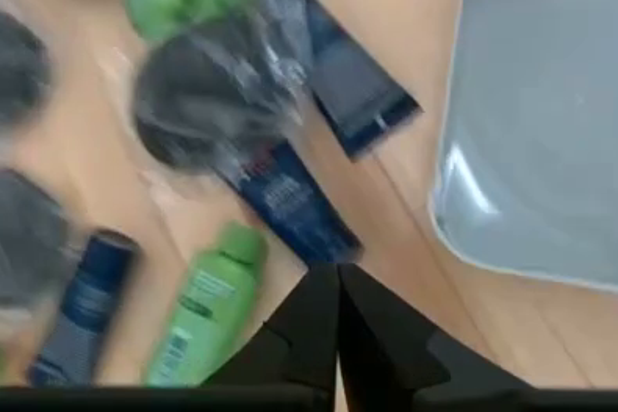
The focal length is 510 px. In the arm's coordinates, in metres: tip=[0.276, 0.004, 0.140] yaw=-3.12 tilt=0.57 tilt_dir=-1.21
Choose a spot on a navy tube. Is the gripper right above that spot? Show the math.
Navy tube: at (288, 202)
Going straight down, the gripper lands at: (374, 288)
Offset right in the image ≈ -0.041 m
Offset up in the image ≈ 0.042 m
Image right, in the arm's axes = (cos(yaw), sin(yaw)) = (cos(-3.12), sin(-3.12)) = (-1.000, -0.022)
Image up, in the arm's axes = (-sin(yaw), cos(yaw)) = (0.022, -1.000)
Move = offset right × image right + offset up × image up = -0.041 × (-1.000, -0.022) + 0.042 × (0.022, -1.000) = (0.042, -0.041) m
Goal = tip + move = (0.276, 0.004) + (0.042, -0.041) = (0.318, -0.037) m
Distance to move = √(0.042² + (-0.041)²) = 0.059 m
Lined up (within 0.02 m)? 0.059 ≥ 0.02, so no
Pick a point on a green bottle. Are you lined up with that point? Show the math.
Green bottle: at (204, 303)
Going straight down, the gripper lands at: (374, 288)
Offset right in the image ≈ -0.083 m
Offset up in the image ≈ -0.008 m
Image right, in the arm's axes = (cos(yaw), sin(yaw)) = (cos(-3.12), sin(-3.12)) = (-1.000, -0.022)
Image up, in the arm's axes = (-sin(yaw), cos(yaw)) = (0.022, -1.000)
Move = offset right × image right + offset up × image up = -0.083 × (-1.000, -0.022) + (-0.008) × (0.022, -1.000) = (0.083, 0.010) m
Goal = tip + move = (0.276, 0.004) + (0.083, 0.010) = (0.359, 0.014) m
Distance to move = √(0.083² + 0.010²) = 0.084 m
Lined up (within 0.02 m)? 0.084 ≥ 0.02, so no
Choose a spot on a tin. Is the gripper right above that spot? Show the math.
Tin: at (197, 97)
Going straight down, the gripper lands at: (374, 288)
Offset right in the image ≈ -0.094 m
Offset up in the image ≈ 0.102 m
Image right, in the arm's axes = (cos(yaw), sin(yaw)) = (cos(-3.12), sin(-3.12)) = (-1.000, -0.022)
Image up, in the arm's axes = (-sin(yaw), cos(yaw)) = (0.022, -1.000)
Move = offset right × image right + offset up × image up = -0.094 × (-1.000, -0.022) + 0.102 × (0.022, -1.000) = (0.096, -0.100) m
Goal = tip + move = (0.276, 0.004) + (0.096, -0.100) = (0.372, -0.096) m
Distance to move = √(0.096² + (-0.100)²) = 0.139 m
Lined up (within 0.02 m)? 0.139 ≥ 0.02, so no
